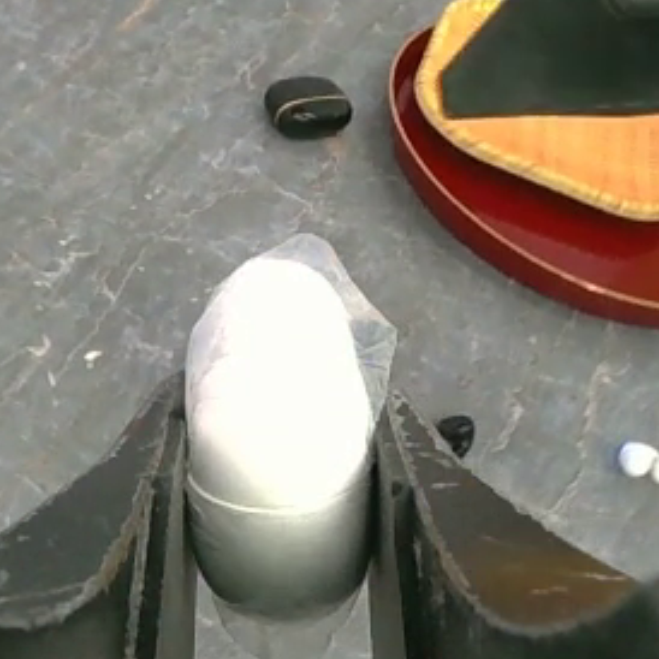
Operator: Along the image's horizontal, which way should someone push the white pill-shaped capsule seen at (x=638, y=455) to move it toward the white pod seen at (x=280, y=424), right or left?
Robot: Left.
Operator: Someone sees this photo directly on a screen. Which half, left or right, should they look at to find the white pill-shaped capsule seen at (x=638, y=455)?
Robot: Right.
